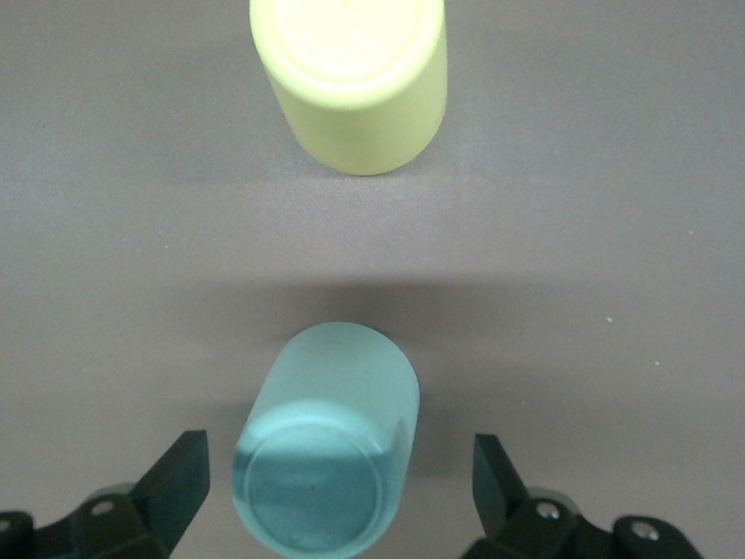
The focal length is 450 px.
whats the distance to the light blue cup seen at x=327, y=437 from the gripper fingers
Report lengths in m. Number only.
0.032
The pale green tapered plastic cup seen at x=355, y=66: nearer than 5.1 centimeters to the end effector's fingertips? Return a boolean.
False
